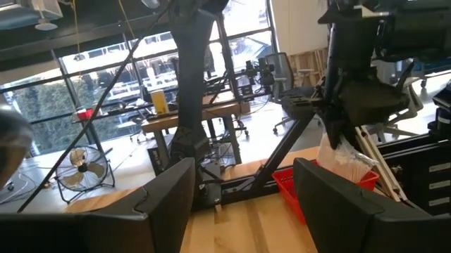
1. From the tips of the fingers, how far forward along the approach axis is the bag seen at (345, 158)? Answer in a sentence.
In the pointing direction, the distance still to close between the jaws and the bag seen at (345, 158) is 27.6 cm.
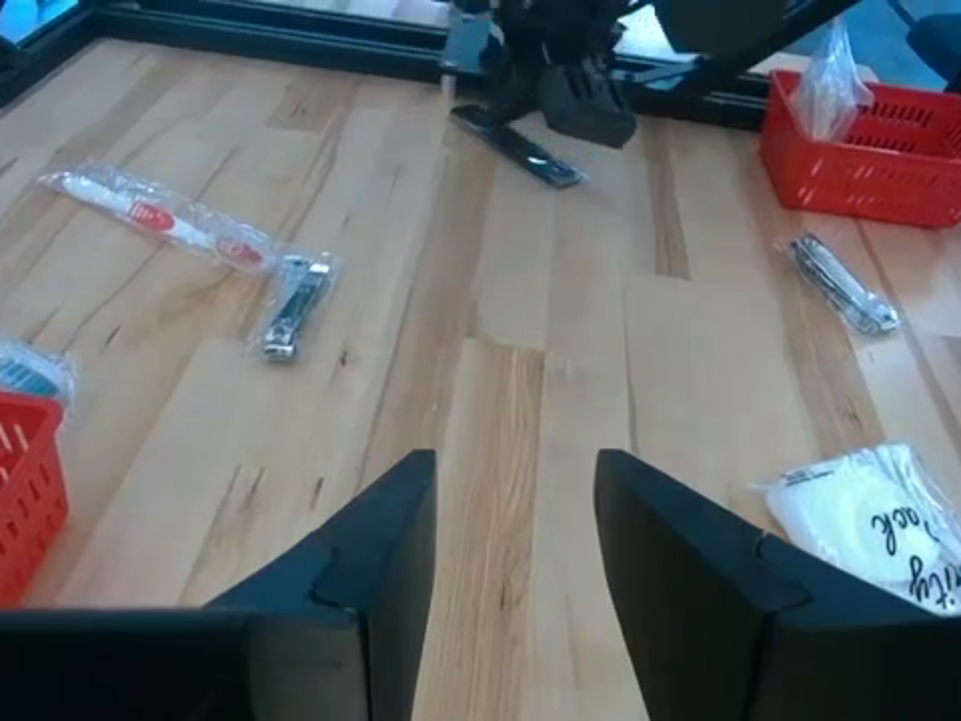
2. From the tips of the fingers, how far forward along the approach axis is the tube seen at (519, 153)? Answer in a sentence.
In the pointing direction, the distance still to close between the jaws and the tube seen at (519, 153) is 40.5 cm.
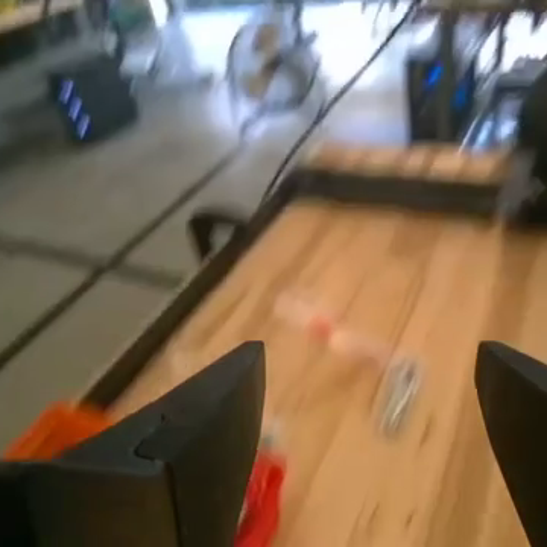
3. From the tips of the fingers, how far forward along the approach axis is the foil sachet seen at (398, 391)? Answer in a sentence.
In the pointing direction, the distance still to close between the jaws and the foil sachet seen at (398, 391) is 29.4 cm.
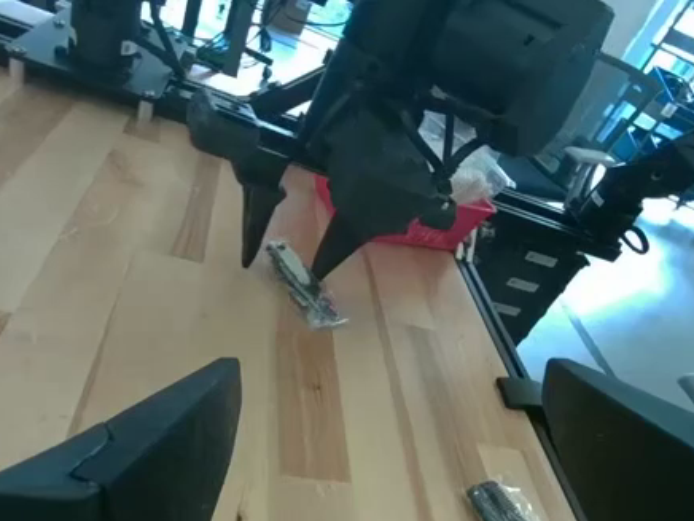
4. From the tips of the fingers, how far forward along the approach axis is the wrapper seen at (304, 293)? Answer in a sentence.
In the pointing direction, the distance still to close between the jaws and the wrapper seen at (304, 293) is 24.0 cm.
